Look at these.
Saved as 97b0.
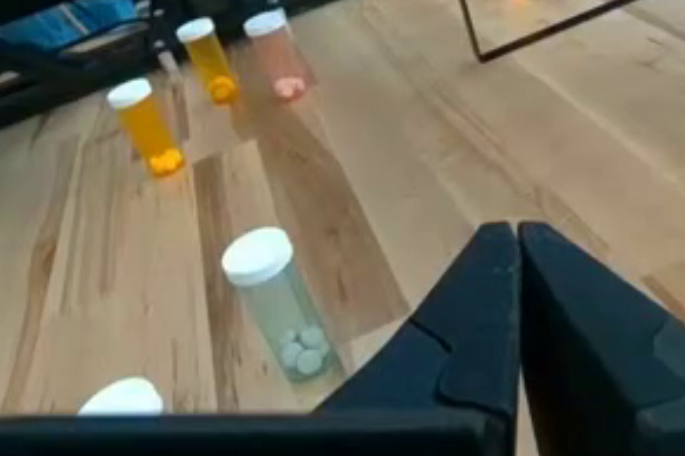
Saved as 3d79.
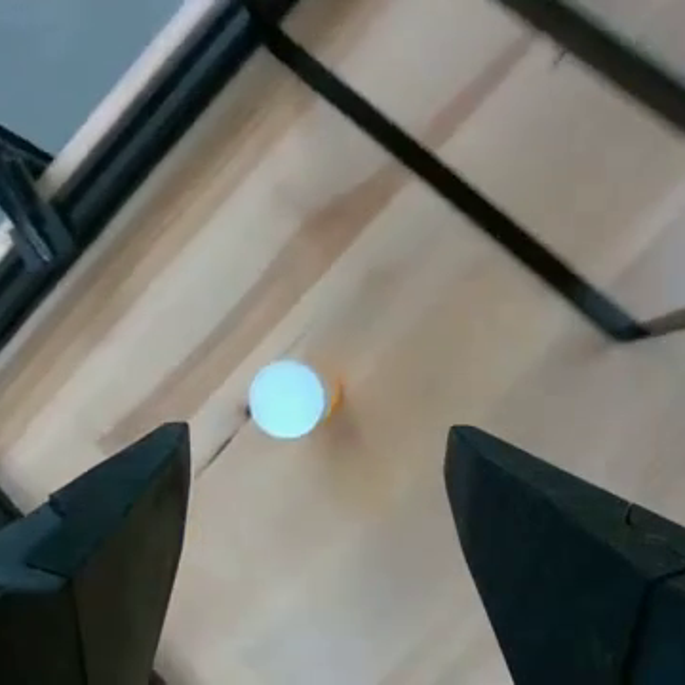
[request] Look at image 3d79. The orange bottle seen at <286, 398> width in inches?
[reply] 1.1 in
